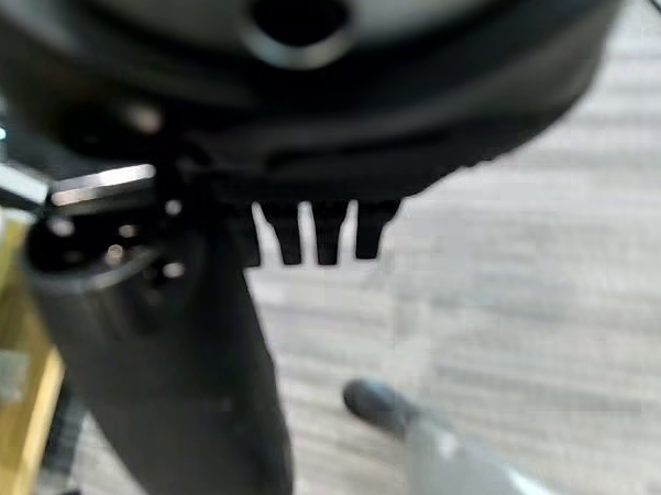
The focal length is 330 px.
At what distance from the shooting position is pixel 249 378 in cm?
7.4

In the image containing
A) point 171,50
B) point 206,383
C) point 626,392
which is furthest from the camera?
point 626,392

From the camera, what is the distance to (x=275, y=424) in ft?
0.277

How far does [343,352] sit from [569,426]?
0.365m

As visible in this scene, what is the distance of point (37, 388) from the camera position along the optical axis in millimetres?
551

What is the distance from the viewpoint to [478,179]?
0.640 metres

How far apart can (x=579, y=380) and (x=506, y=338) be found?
0.115 meters

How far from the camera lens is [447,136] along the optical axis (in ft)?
0.185

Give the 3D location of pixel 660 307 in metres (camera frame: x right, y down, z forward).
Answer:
(0.506, 0.092, 0.511)

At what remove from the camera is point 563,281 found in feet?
1.824

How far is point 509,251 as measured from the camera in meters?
0.589

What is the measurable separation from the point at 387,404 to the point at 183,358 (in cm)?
57.6

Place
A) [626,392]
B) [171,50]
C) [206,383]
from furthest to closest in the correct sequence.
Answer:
[626,392] → [206,383] → [171,50]

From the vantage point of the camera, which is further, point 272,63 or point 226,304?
point 226,304

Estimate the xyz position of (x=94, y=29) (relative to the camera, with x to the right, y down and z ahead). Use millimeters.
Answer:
(-29, -27, 41)

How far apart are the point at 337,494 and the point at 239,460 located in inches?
23.69

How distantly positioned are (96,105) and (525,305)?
0.635 meters

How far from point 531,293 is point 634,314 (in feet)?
0.469

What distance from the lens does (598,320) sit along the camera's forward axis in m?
0.529

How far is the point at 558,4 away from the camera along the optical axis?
4.7 cm

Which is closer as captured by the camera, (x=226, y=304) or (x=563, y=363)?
(x=226, y=304)

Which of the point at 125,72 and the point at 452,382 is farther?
the point at 452,382

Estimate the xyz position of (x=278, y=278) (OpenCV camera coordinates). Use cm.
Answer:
(-11.0, 6.6, 69.7)
